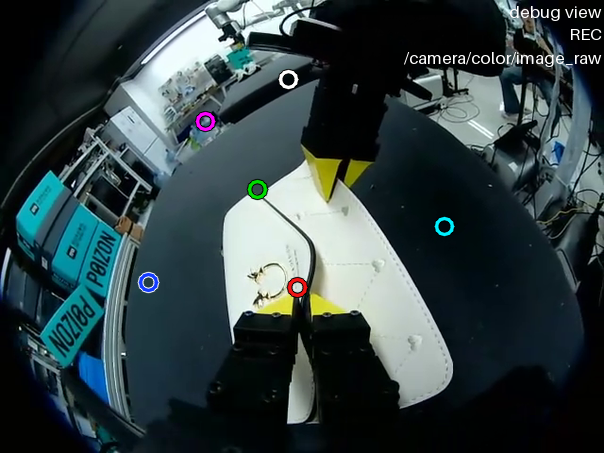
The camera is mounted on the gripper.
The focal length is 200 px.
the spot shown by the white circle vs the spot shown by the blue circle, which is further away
The spot shown by the white circle
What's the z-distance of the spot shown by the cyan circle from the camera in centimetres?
14.1 cm
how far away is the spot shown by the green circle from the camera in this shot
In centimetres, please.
28.5 cm
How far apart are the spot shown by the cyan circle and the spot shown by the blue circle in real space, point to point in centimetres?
48.2 cm
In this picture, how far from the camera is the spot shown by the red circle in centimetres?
12.2 cm
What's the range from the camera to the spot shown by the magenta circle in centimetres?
329.0 cm
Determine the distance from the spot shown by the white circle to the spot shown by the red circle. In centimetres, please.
96.5 cm
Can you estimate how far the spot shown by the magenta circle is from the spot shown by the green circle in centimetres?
408.1 cm
